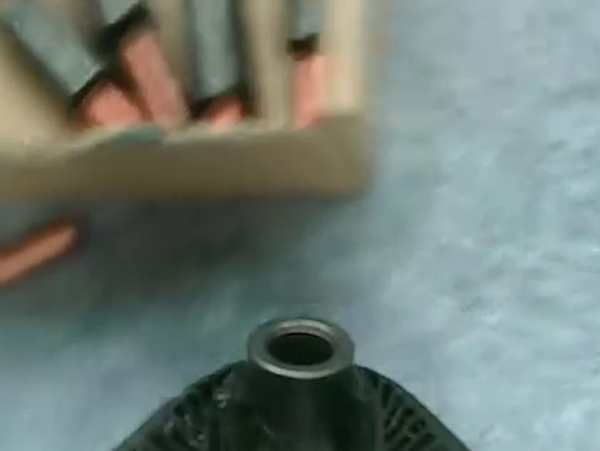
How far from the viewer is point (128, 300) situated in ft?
0.560

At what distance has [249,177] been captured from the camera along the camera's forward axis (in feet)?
0.496

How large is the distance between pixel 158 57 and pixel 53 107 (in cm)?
3.7

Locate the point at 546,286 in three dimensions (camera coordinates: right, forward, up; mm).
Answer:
(58, 147, -14)

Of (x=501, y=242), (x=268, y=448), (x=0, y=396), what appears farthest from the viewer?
(x=0, y=396)

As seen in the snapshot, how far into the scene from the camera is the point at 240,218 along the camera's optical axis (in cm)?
16.8

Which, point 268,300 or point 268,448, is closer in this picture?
point 268,448

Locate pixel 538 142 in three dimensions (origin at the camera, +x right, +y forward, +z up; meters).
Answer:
(0.058, 0.154, 0.020)

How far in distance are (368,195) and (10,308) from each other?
101mm

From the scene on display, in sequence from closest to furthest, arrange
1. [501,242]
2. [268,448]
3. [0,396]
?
[268,448] → [501,242] → [0,396]

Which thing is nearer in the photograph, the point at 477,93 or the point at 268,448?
the point at 268,448

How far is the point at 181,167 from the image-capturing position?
0.465ft

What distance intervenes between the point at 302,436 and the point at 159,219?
0.270ft

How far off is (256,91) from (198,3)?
2.5 centimetres

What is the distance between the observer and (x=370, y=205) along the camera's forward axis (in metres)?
0.160

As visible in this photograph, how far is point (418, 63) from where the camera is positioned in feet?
0.539

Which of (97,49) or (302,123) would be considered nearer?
(302,123)

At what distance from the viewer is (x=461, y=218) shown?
15.5cm

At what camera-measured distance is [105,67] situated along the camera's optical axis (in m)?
0.167

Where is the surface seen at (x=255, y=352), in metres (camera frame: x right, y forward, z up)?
(-0.008, 0.111, -0.022)

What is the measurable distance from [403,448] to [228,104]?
9.7cm

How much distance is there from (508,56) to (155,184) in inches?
3.64

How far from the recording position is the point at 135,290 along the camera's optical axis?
17.1 centimetres
